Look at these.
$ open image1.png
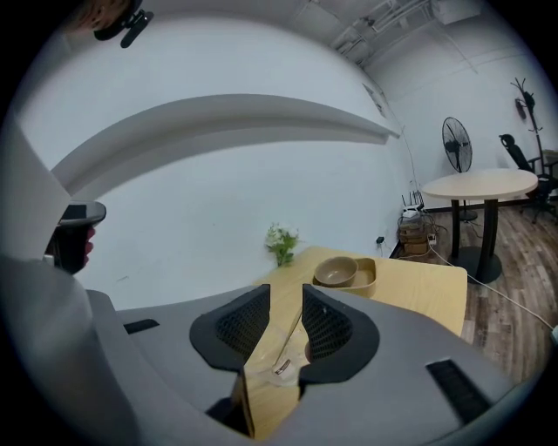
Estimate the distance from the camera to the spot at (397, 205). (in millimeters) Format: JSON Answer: {"estimate_mm": 1436}
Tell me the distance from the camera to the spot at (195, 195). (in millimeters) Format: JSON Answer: {"estimate_mm": 450}
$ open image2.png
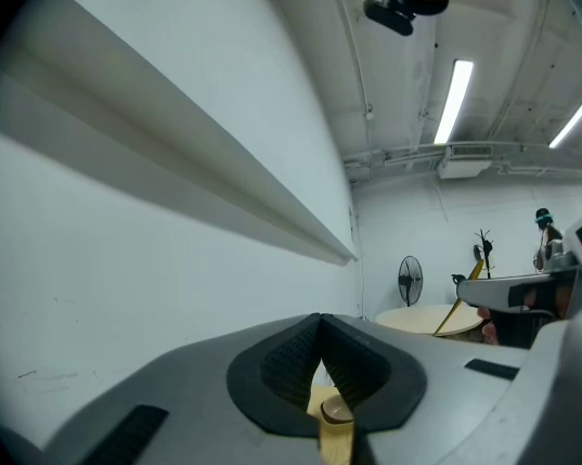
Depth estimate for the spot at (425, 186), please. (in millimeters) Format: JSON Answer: {"estimate_mm": 2648}
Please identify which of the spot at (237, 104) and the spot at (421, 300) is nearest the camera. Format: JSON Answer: {"estimate": "spot at (237, 104)"}
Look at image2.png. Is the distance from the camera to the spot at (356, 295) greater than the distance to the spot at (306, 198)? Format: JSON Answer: {"estimate": true}
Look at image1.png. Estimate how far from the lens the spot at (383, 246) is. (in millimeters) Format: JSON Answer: {"estimate_mm": 1164}
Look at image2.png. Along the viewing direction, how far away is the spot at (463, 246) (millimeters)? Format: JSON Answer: {"estimate_mm": 2057}
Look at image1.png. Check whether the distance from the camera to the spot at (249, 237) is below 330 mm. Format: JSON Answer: {"estimate": false}
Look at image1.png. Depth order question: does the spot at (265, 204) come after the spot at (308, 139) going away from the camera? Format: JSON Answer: {"estimate": false}
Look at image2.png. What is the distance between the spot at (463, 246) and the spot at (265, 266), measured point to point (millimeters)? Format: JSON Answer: {"estimate_mm": 3590}
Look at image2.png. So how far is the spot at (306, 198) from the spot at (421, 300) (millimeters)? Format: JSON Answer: {"estimate_mm": 3007}
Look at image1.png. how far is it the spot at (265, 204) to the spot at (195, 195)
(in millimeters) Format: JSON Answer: {"estimate_mm": 292}
